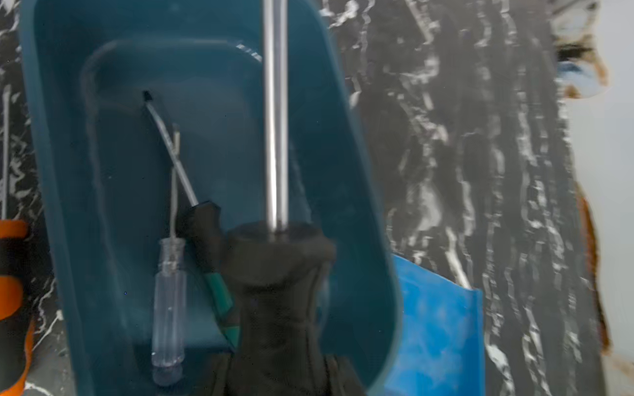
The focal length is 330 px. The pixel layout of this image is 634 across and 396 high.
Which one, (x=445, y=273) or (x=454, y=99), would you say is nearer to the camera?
(x=445, y=273)

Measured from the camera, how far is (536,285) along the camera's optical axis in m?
0.38

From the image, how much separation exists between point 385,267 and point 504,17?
39.7cm

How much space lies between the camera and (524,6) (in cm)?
47.9

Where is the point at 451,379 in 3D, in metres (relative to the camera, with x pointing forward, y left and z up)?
(0.296, -0.110, -0.141)

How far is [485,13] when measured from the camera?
428mm

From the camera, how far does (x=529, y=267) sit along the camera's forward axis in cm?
37.9

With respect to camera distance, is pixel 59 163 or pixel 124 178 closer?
pixel 59 163

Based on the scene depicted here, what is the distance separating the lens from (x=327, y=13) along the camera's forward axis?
297 mm

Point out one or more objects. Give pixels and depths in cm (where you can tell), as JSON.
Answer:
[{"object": "storage box", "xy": [43, 126], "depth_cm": 13.2}, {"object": "clear-handled screwdriver", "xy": [168, 305]}, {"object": "green-and-black screwdriver", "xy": [208, 229], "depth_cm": 20.2}]

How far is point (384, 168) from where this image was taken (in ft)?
0.98

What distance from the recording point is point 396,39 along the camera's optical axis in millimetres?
337

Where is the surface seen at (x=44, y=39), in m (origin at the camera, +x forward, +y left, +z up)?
(0.146, 0.135, 0.074)

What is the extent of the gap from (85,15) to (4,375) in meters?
0.17

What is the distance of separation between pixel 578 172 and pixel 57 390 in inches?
26.23

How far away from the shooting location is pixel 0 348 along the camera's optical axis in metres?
0.14

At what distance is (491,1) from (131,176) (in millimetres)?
472

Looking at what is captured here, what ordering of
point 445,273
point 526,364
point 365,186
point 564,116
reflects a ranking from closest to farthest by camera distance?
point 365,186 < point 445,273 < point 526,364 < point 564,116
